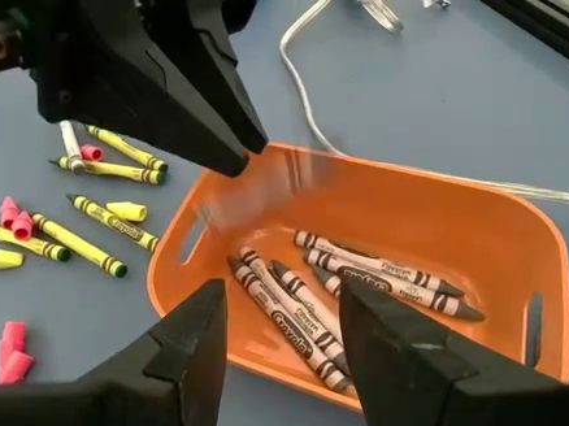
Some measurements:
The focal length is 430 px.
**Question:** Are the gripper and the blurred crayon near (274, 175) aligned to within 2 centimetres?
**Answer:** yes

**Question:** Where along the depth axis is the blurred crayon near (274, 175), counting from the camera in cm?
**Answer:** 22 centimetres

